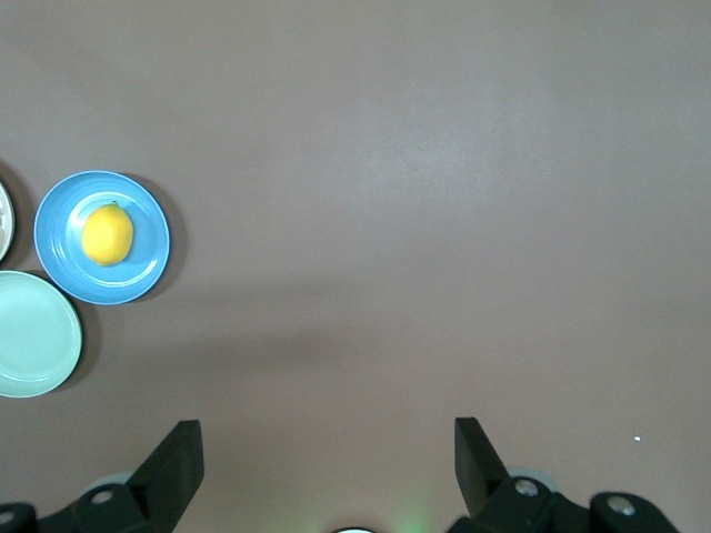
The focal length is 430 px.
From the image, the width of the blue plate seen at (80, 193) is estimated at 19.5 cm.
The span of the lemon from edge to edge is 7.5 cm.
Going straight from the lemon seen at (107, 235) to the blue plate seen at (80, 193) covers 10.0 cm.
From the lens, the lemon is about 59.0 cm away.
